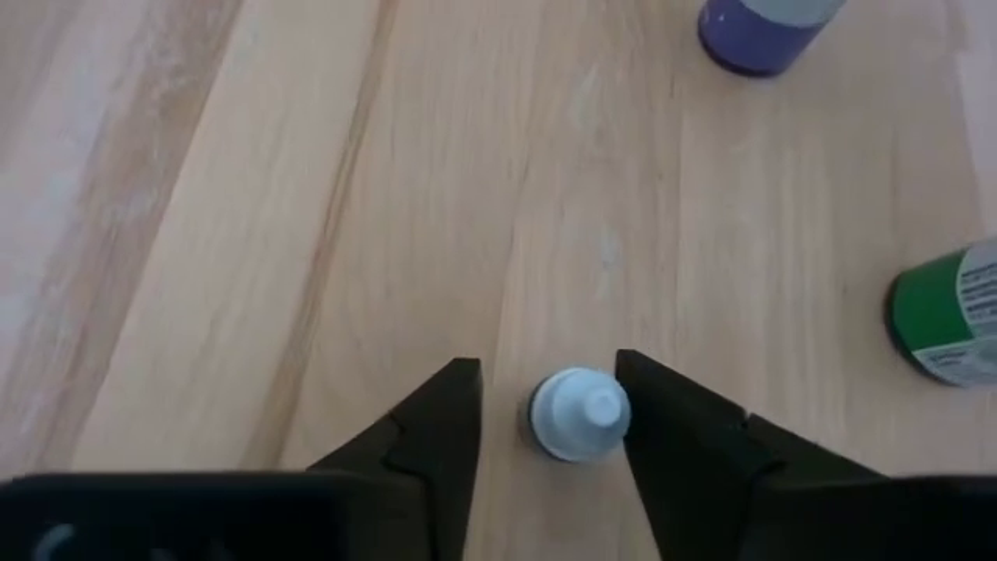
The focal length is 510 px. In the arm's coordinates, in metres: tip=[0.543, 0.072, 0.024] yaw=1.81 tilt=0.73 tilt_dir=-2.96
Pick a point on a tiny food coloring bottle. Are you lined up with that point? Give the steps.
Tiny food coloring bottle: pixel (580, 413)
Where the gripper would land if lowered vertically: (548, 368)
Gap right in the picture ≈ 0.003 m
Gap up in the picture ≈ -0.011 m
Picture right, in the arm's axes = (cos(yaw), sin(yaw)) = (cos(1.81), sin(1.81)) = (-0.237, 0.972)
Picture up, in the arm's axes = (-sin(yaw), cos(yaw)) = (-0.972, -0.237)
Move = gap right · picture right + gap up · picture up = 0.003 · (-0.237, 0.972) + (-0.011) · (-0.972, -0.237) = (0.010, 0.006) m
Goal = tip + move = (0.543, 0.072) + (0.010, 0.006) = (0.553, 0.078) m
Length of the move = √(0.010² + 0.006²) = 0.012 m
Lined up (within 0.02 m)? 0.012 < 0.02, so yes
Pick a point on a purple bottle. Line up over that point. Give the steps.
Purple bottle: pixel (765, 31)
Where the gripper would land if lowered vertically: (548, 368)
Gap right in the picture ≈ 0.069 m
Gap up in the picture ≈ 0.101 m
Picture right, in the arm's axes = (cos(yaw), sin(yaw)) = (cos(1.81), sin(1.81)) = (-0.237, 0.972)
Picture up, in the arm's axes = (-sin(yaw), cos(yaw)) = (-0.972, -0.237)
Move = gap right · picture right + gap up · picture up = 0.069 · (-0.237, 0.972) + 0.101 · (-0.972, -0.237) = (-0.115, 0.043) m
Goal = tip + move = (0.543, 0.072) + (-0.115, 0.043) = (0.428, 0.115) m
Length of the move = √((-0.115)² + 0.043²) = 0.123 m
Lined up to begin with (within 0.02 m)? 0.123 ≥ 0.02, so no
